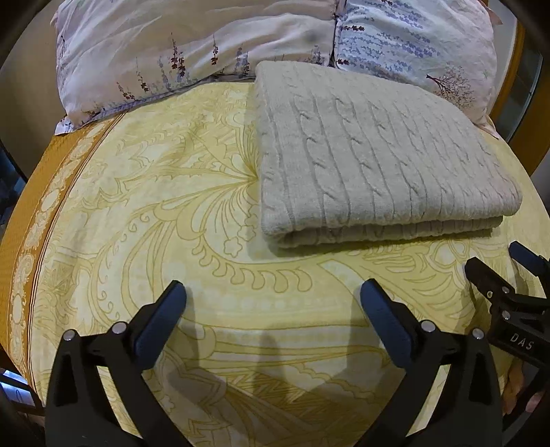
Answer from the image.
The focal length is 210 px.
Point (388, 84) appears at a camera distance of 0.161 m.
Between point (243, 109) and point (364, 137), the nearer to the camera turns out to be point (364, 137).
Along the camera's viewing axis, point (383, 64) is 0.219 m out.
